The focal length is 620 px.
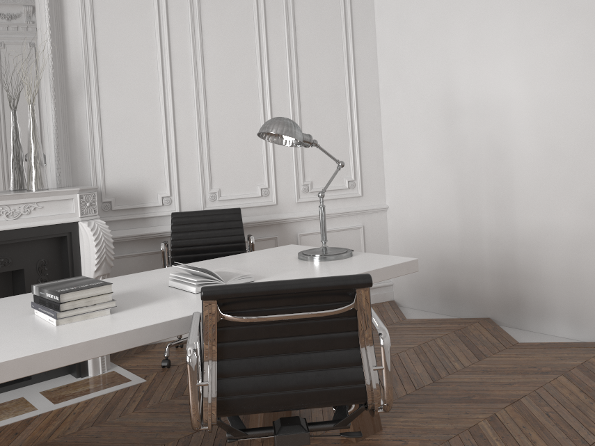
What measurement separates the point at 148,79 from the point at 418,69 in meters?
2.06

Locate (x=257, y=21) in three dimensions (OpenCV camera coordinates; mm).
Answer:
(-299, -1518, 4528)

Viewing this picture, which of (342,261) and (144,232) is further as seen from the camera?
(144,232)

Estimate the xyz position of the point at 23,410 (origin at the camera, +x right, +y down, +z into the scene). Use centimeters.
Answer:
(-145, 99, 332)

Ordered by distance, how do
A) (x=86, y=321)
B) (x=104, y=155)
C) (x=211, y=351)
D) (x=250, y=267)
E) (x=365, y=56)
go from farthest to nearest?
1. (x=365, y=56)
2. (x=104, y=155)
3. (x=250, y=267)
4. (x=86, y=321)
5. (x=211, y=351)

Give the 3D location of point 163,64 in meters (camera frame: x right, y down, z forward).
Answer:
(-0.95, -1.12, 4.26)

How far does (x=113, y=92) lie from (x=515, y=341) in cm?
310

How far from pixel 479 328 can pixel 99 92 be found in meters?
3.06

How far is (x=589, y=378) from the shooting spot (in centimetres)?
335

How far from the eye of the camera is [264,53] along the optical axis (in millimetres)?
4574

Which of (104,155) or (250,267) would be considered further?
(104,155)

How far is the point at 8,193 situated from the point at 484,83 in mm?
3212

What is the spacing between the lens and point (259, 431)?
2.00 meters

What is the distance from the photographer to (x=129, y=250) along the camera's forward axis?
14.0ft

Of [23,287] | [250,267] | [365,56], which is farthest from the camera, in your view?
[365,56]

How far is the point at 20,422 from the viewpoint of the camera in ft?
10.4

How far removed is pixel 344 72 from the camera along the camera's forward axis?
192 inches

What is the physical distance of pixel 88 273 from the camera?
369 cm

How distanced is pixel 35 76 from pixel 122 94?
58 centimetres

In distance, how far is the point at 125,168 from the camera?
166 inches

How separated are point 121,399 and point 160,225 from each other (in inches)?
52.1

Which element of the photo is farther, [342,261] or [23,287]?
[23,287]

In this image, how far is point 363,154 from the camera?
16.5 ft
